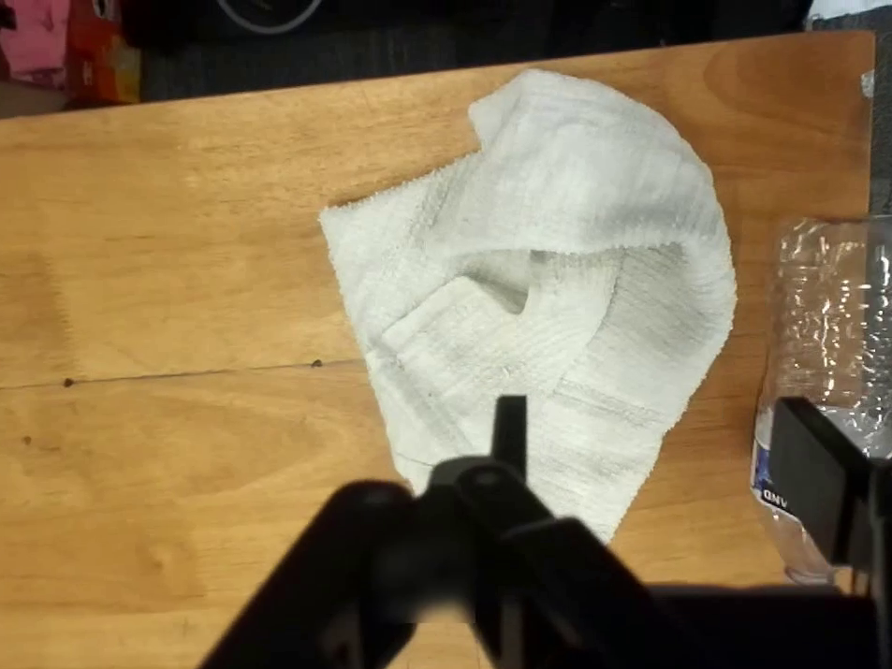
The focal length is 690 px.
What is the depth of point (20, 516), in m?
0.42
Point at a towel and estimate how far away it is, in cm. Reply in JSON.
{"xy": [590, 179], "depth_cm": 30.7}
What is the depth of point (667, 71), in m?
0.34
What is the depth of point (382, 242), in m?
0.36
